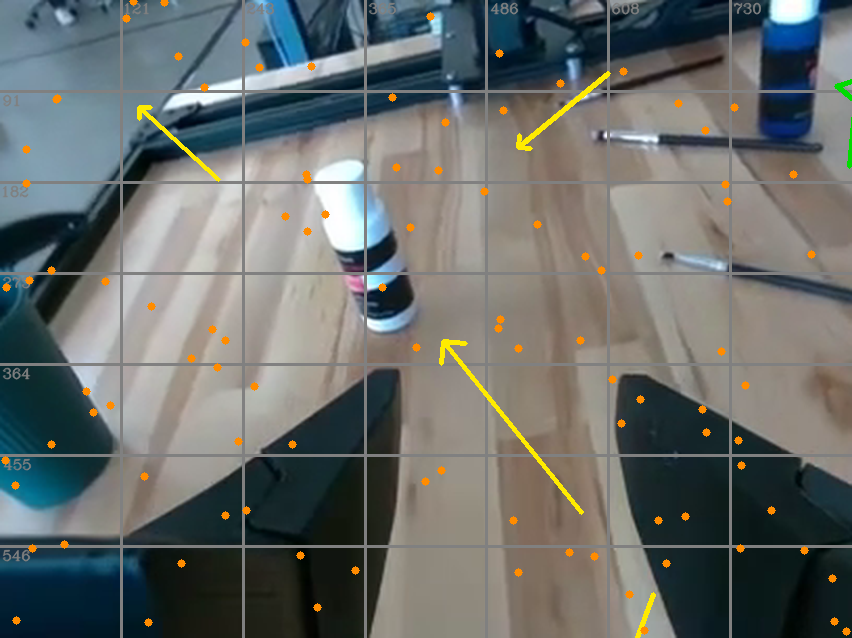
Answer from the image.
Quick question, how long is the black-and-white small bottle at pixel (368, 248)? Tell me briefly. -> 10.2 centimeters or so.
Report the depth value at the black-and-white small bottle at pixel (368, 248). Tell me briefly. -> Somewhere near 35.9 centimeters.
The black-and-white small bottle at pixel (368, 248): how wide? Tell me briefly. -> Around 3.2 centimeters, I'd say.
